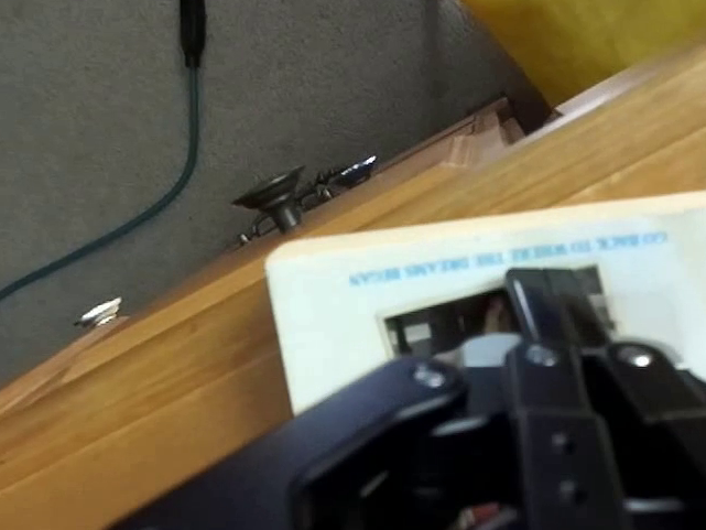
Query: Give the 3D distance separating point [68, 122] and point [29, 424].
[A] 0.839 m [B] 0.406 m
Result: A
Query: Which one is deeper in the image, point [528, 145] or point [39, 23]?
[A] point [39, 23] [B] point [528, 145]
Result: A
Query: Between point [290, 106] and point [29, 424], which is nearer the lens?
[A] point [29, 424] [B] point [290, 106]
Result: A
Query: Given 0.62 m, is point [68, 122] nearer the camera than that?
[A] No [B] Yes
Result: A
